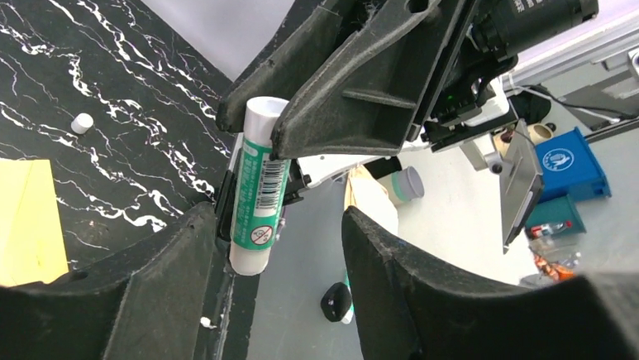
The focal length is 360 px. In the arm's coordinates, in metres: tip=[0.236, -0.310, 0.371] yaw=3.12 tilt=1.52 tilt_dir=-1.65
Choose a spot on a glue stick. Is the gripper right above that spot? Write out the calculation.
Glue stick: pixel (263, 173)
Where the gripper would land: (10, 323)
Gap right in the picture ≈ -0.021 m, ignoring height (the point only appears right of the landing spot because of the viewpoint)
Gap up in the picture ≈ 0.000 m
Picture right, in the arm's axes = (cos(yaw), sin(yaw)) = (cos(3.12), sin(3.12)) = (-1.000, 0.022)
Picture up, in the arm's axes = (-sin(yaw), cos(yaw)) = (-0.022, -1.000)
Move = gap right × picture right + gap up × picture up = -0.021 × (-1.000, 0.022) + 0.000 × (-0.022, -1.000) = (0.021, 0.000) m
New position = tip + move = (0.236, -0.310) + (0.021, 0.000) = (0.257, -0.310) m
Distance to move = √(0.021² + 0.000²) = 0.021 m
Lined up (within 0.02 m)? 0.021 ≥ 0.02, so no
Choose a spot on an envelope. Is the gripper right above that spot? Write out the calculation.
Envelope: pixel (0, 231)
Where the gripper would land: (10, 323)
Gap right in the picture ≈ -0.043 m
Gap up in the picture ≈ 0.081 m
Picture right, in the arm's axes = (cos(yaw), sin(yaw)) = (cos(3.12), sin(3.12)) = (-1.000, 0.022)
Picture up, in the arm's axes = (-sin(yaw), cos(yaw)) = (-0.022, -1.000)
Move = gap right × picture right + gap up × picture up = -0.043 × (-1.000, 0.022) + 0.081 × (-0.022, -1.000) = (0.041, -0.082) m
New position = tip + move = (0.236, -0.310) + (0.041, -0.082) = (0.277, -0.392) m
Distance to move = √(0.041² + (-0.082)²) = 0.092 m
Lined up (within 0.02 m)? 0.092 ≥ 0.02, so no
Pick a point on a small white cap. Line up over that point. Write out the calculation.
Small white cap: pixel (83, 123)
Where the gripper would land: (10, 323)
Gap right in the picture ≈ -0.015 m, ignoring height (the point only appears right of the landing spot because of the viewpoint)
Gap up in the picture ≈ 0.236 m
Picture right, in the arm's axes = (cos(yaw), sin(yaw)) = (cos(3.12), sin(3.12)) = (-1.000, 0.022)
Picture up, in the arm's axes = (-sin(yaw), cos(yaw)) = (-0.022, -1.000)
Move = gap right × picture right + gap up × picture up = -0.015 × (-1.000, 0.022) + 0.236 × (-0.022, -1.000) = (0.010, -0.236) m
New position = tip + move = (0.236, -0.310) + (0.010, -0.236) = (0.246, -0.546) m
Distance to move = √(0.010² + (-0.236)²) = 0.236 m
Lined up to begin with (within 0.02 m)? 0.236 ≥ 0.02, so no
